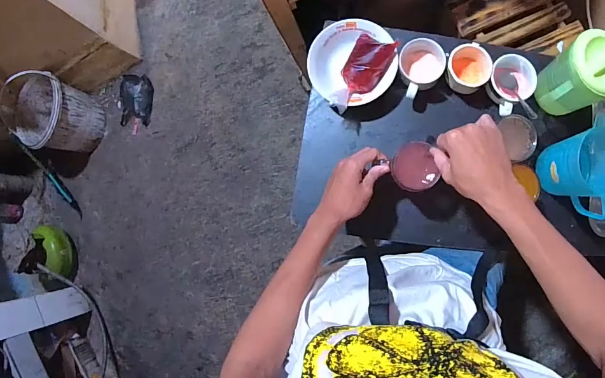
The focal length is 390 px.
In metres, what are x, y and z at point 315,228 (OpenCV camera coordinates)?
(0.017, 0.056, 0.551)

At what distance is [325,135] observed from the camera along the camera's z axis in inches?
27.94

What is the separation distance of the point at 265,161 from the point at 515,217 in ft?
3.746

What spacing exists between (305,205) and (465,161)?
33.0cm

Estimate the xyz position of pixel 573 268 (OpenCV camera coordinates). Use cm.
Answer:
(28.9, 10.2, 35.3)

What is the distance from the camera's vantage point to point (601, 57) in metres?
0.425

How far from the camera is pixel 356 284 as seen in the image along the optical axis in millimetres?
491

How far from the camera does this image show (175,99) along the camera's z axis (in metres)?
1.535

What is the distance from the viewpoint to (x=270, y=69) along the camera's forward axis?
147.1cm

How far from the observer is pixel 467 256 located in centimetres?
63.8

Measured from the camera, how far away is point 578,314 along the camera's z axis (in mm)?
352

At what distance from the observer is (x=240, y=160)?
1.482 meters

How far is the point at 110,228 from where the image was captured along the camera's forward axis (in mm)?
1579

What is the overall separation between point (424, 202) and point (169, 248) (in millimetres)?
1166

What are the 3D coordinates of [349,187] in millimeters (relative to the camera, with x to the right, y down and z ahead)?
(69, -2, 569)

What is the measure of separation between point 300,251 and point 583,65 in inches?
19.15

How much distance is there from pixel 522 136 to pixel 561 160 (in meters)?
0.079
